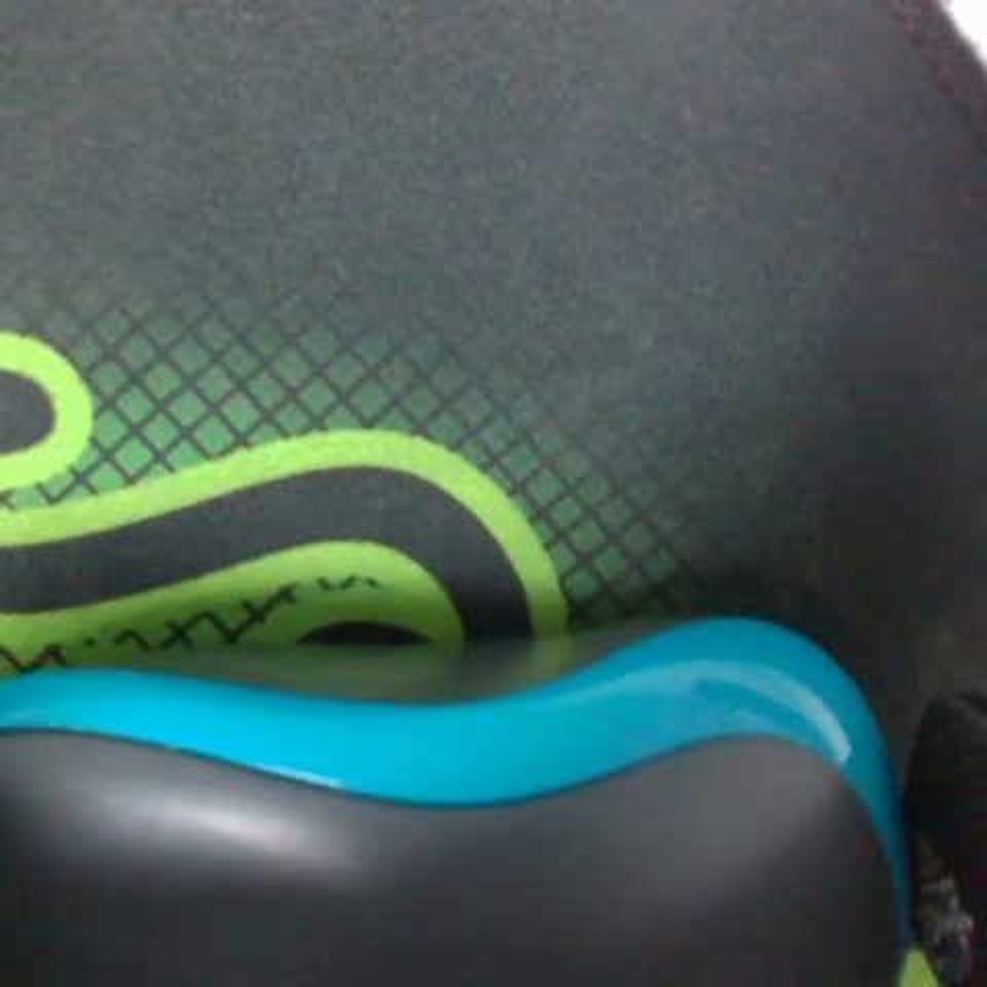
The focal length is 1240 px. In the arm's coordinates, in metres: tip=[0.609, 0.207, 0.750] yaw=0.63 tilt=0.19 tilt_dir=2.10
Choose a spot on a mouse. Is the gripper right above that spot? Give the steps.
Mouse: pixel (391, 825)
Going straight down, the gripper lands at: (375, 805)
Offset right in the picture ≈ 0.000 m
Offset up in the picture ≈ 0.010 m
Picture right, in the arm's axes = (cos(yaw), sin(yaw)) = (cos(0.63), sin(0.63)) = (0.808, 0.589)
Picture up, in the arm's axes = (-sin(yaw), cos(yaw)) = (-0.589, 0.808)
Move = offset right * picture right + offset up * picture up = 0.000 * (0.808, 0.589) + 0.010 * (-0.589, 0.808) = (-0.006, 0.008) m
Goal = tip + move = (0.609, 0.207) + (-0.006, 0.008) = (0.603, 0.215) m
Length of the move = sqrt((-0.006)^2 + 0.008^2) = 0.010 m
Lined up (within 0.02 m)? 0.010 < 0.02, so yes
